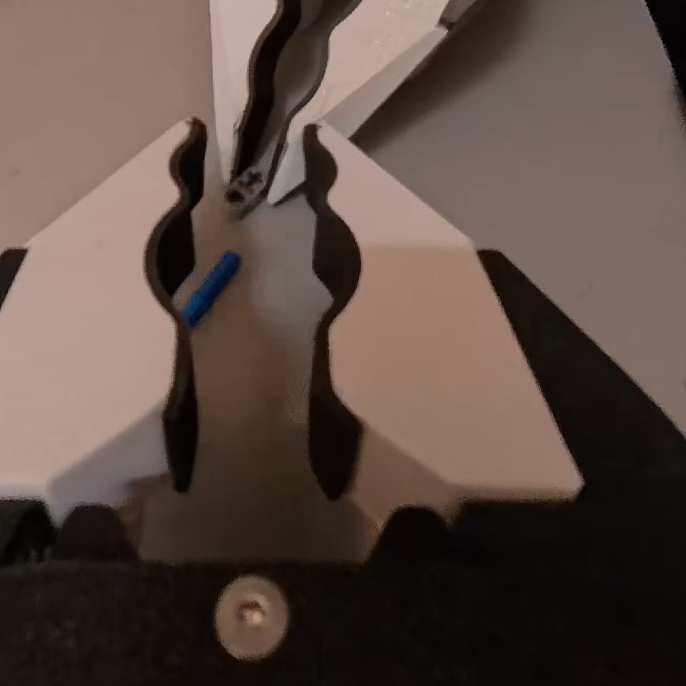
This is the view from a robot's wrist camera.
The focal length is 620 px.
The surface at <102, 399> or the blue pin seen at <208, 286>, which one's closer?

The surface at <102, 399>.

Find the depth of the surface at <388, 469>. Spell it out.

Seventy-four millimetres.

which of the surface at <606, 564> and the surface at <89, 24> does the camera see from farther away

The surface at <89, 24>.

